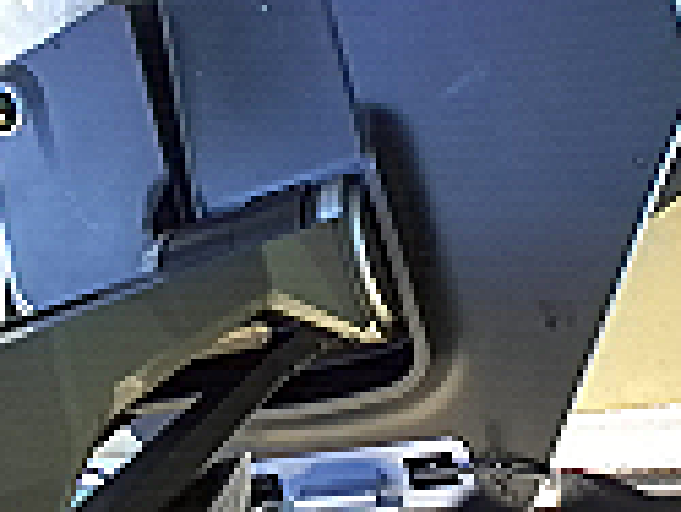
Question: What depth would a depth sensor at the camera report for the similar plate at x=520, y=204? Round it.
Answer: Estimated at 0.36 m.

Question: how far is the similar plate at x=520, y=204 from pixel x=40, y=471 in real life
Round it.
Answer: Roughly 0.33 m in a straight line.

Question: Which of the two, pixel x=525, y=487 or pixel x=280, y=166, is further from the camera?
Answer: It would be pixel x=280, y=166.

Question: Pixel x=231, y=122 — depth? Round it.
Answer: 0.48 m.

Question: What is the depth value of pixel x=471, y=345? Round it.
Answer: Estimated at 0.37 m.

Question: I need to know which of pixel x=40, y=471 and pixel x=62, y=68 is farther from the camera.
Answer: Pixel x=62, y=68 is the farther one.

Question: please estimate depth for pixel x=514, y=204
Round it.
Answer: Roughly 0.36 m from the viewpoint.

